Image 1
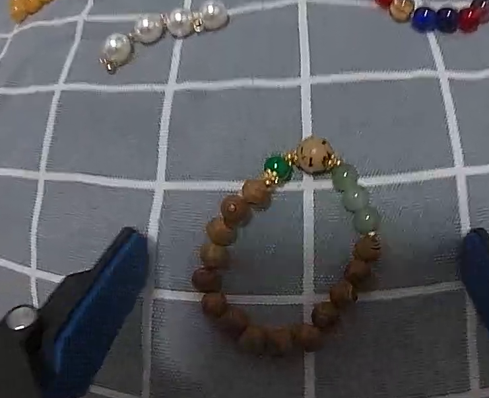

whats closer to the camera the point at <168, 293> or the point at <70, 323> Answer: the point at <70, 323>
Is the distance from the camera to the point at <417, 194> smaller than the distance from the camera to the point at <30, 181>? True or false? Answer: true
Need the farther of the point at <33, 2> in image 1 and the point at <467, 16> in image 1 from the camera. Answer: the point at <33, 2> in image 1
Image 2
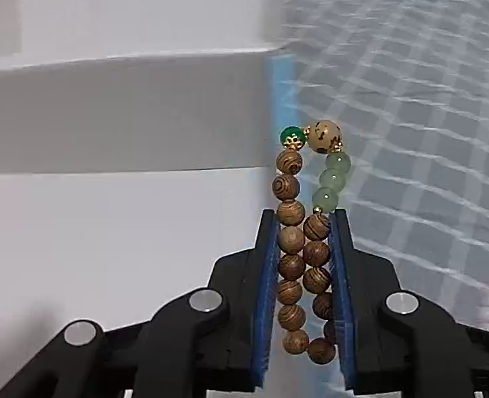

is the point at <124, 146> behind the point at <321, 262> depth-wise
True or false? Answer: true
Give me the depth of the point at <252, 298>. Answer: 83 mm
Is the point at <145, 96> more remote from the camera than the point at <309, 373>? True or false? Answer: true
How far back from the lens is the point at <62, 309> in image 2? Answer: 292 mm
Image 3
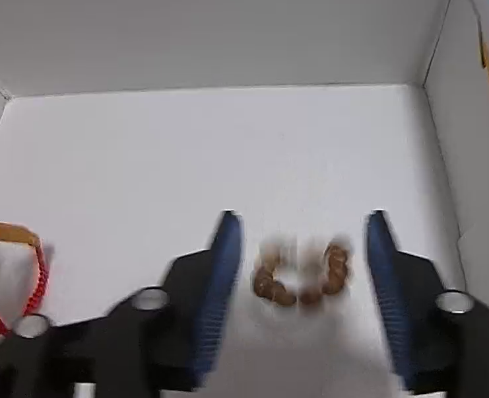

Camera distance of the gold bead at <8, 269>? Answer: 233 mm
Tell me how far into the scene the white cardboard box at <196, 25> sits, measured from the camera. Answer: 225 mm
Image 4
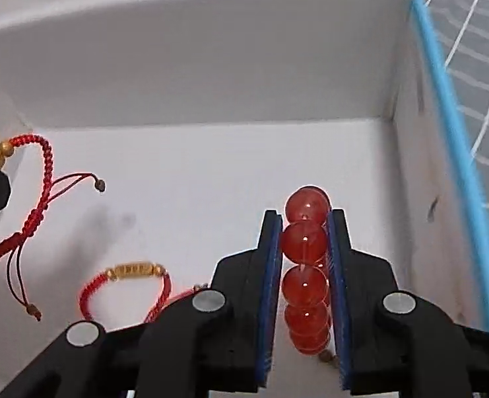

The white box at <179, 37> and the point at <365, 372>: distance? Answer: 233 mm
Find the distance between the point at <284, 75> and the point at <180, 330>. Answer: 224 mm
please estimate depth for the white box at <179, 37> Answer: 246 mm
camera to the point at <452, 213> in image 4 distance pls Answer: 150 mm
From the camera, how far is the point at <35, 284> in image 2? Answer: 304 mm
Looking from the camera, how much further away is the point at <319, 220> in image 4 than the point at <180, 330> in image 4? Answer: 48 mm
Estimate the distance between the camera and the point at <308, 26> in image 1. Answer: 143 mm
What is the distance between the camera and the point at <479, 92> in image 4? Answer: 287 mm
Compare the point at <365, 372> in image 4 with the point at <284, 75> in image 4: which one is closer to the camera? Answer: the point at <365, 372> in image 4
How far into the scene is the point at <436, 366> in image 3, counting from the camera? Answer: 65 mm
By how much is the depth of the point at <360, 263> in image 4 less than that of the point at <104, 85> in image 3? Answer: 184 mm
